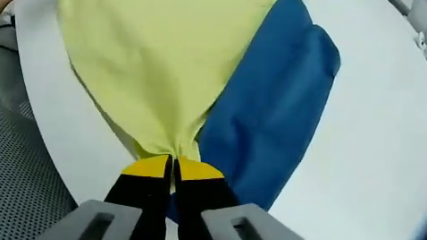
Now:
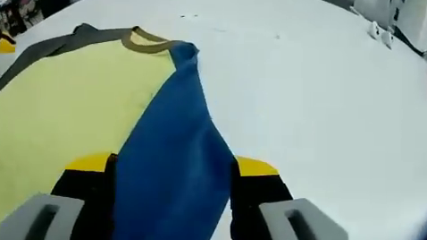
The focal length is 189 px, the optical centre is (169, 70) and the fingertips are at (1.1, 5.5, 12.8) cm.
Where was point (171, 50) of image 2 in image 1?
out of view
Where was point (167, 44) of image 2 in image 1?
out of view
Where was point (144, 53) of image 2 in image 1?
out of view
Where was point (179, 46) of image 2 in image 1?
out of view
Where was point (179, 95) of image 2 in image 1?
[292, 8]
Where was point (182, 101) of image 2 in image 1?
[296, 14]
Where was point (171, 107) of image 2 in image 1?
[289, 14]
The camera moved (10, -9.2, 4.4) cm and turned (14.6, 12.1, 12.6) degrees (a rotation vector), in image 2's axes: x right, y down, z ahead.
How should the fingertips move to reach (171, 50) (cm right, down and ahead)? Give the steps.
In image 1: out of view, so can't triangulate
Estimated depth ≈ 31.4 cm
Right of the camera ≈ 0.2 cm
Down from the camera ≈ -3.4 cm
From the fingertips = (right, down, depth) − fingertips = (0.2, -3.4, 31.4) − (1.1, 5.5, 12.8) = (-0.9, -8.9, 18.6) cm
Between the fingers? no
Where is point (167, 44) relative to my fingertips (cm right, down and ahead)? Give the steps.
In image 1: out of view, so can't triangulate
Estimated depth ≈ 32.8 cm
Right of the camera = (x − centre x) × depth / focal length = (167 − 169) × 32.8 / 189 = -0.3 cm
Down from the camera = (y − centre y) × depth / focal length = (44 − 70) × 32.8 / 189 = -4.5 cm
From the fingertips = (right, down, depth) − fingertips = (-0.3, -4.5, 32.8) − (1.1, 5.5, 12.8) = (-1.4, -10.0, 20.0) cm
Between the fingers? no
